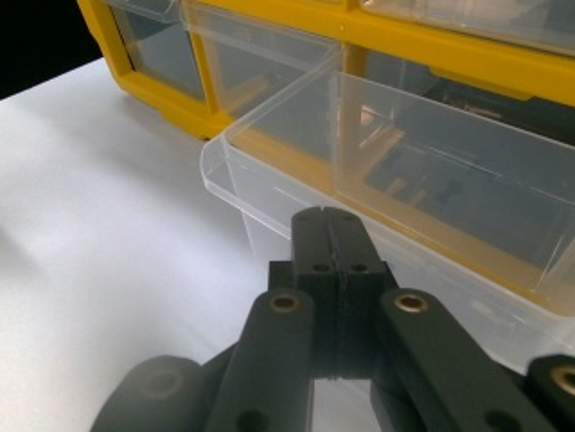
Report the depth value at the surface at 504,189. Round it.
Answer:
7 in
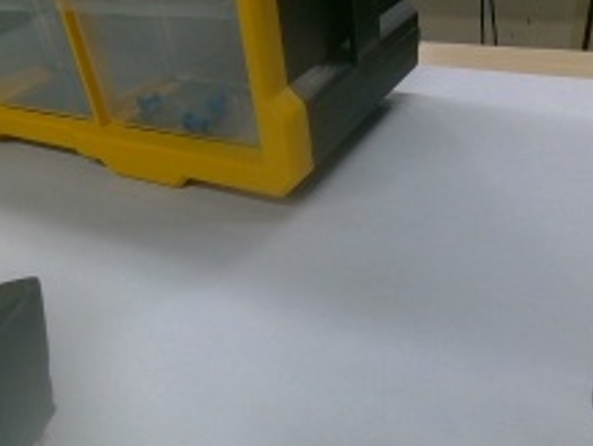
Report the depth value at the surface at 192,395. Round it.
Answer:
8 in
